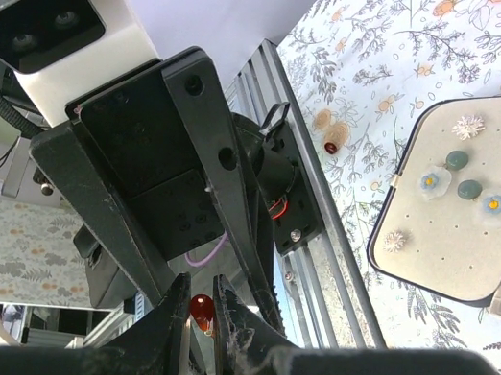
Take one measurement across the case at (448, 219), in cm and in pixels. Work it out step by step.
Real size ≈ 15.6 cm
Endpoints: (426, 289), (489, 98)
Size in pixels = √((489 − 426)² + (289 − 98)²) = 201 px
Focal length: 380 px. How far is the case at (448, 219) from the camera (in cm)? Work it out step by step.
Depth = focal length × real size / size in pixels = 380 × 15.6 / 201 = 29.5 cm
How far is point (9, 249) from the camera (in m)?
2.144
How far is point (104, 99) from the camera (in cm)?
15.3
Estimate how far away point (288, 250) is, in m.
0.464
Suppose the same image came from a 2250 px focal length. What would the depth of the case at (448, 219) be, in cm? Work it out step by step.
Depth = focal length × real size / size in pixels = 2250 × 15.6 / 201 = 174.6 cm
